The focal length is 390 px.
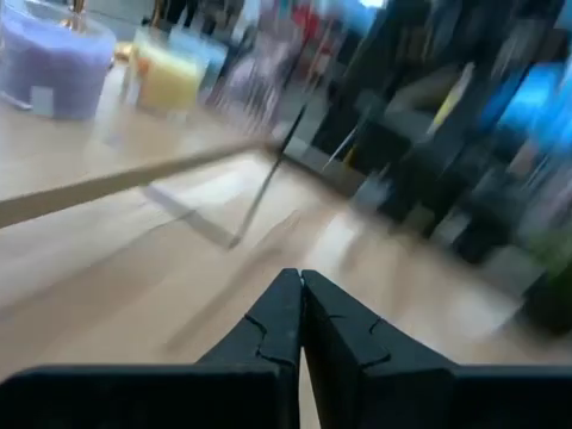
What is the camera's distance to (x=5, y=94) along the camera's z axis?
0.182 m

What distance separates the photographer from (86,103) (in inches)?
7.81

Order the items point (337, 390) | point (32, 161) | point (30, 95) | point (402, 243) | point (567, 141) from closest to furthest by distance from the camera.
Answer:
point (337, 390) → point (32, 161) → point (30, 95) → point (402, 243) → point (567, 141)

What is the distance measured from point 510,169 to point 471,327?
857mm

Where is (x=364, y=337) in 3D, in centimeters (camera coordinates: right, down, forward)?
(1.3, 2.1, 6.7)

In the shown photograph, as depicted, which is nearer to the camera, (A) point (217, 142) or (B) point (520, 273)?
(A) point (217, 142)

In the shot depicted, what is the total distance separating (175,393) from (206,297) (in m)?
0.271

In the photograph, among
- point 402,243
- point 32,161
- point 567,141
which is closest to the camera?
point 32,161

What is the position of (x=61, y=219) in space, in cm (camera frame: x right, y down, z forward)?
(-17.9, 0.4, 29.6)

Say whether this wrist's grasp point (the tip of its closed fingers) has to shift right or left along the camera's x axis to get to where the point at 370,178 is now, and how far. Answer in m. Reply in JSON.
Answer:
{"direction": "right", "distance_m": 0.177}

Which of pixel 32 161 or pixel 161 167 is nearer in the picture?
pixel 32 161

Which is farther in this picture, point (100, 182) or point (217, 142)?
point (217, 142)

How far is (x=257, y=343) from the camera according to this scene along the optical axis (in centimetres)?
6.4

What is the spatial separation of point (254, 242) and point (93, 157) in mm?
317

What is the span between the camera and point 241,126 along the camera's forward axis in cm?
33.4

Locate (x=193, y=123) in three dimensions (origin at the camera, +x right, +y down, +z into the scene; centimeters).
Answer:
(-6.8, -6.7, 28.2)

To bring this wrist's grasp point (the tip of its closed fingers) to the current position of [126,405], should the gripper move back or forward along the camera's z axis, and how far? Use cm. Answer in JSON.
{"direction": "back", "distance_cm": 7.5}

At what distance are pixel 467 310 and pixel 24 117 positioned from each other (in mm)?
612

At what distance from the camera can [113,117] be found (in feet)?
0.737

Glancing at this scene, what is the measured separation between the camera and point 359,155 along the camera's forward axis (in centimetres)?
142.1

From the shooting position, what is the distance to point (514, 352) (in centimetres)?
55.1

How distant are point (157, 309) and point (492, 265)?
27.62 inches

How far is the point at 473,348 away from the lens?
1.673 feet

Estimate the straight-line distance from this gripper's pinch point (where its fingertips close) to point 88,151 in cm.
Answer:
13.0

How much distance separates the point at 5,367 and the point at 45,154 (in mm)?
122

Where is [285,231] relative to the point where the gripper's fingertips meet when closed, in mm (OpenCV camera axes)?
(-6, 4, 437)

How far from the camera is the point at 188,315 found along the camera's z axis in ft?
0.903
